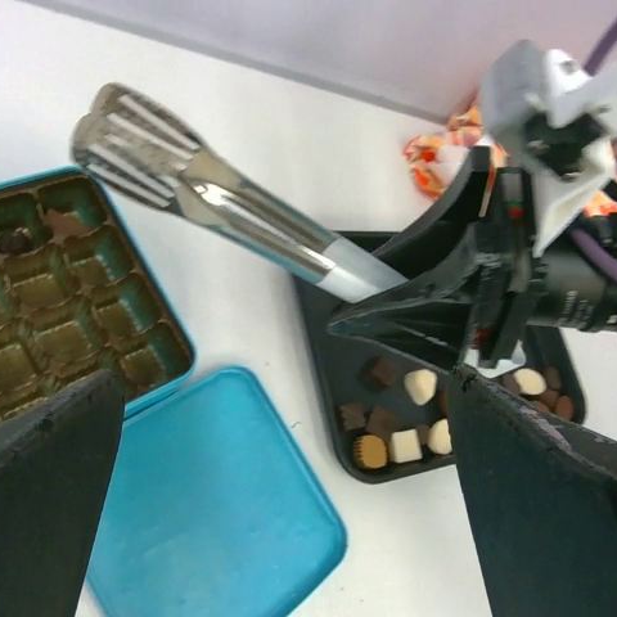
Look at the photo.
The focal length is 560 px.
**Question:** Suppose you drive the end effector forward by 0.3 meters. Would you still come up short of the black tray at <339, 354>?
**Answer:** no

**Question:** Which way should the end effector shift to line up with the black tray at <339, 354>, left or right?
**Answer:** right

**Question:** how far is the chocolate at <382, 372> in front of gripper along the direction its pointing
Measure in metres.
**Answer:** 0.209 meters

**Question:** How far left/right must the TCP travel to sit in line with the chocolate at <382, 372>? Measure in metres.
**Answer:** right by 0.091 meters

